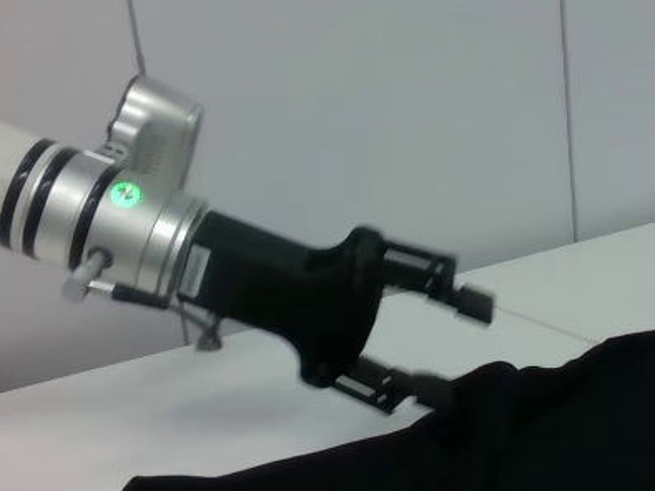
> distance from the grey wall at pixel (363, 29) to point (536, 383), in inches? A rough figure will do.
15 in
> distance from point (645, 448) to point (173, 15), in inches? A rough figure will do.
19 in
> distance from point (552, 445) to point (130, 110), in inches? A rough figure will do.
12 in
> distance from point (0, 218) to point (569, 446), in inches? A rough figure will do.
13 in
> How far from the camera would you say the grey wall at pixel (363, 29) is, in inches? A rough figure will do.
33 in
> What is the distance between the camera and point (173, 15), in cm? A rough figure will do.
80 cm
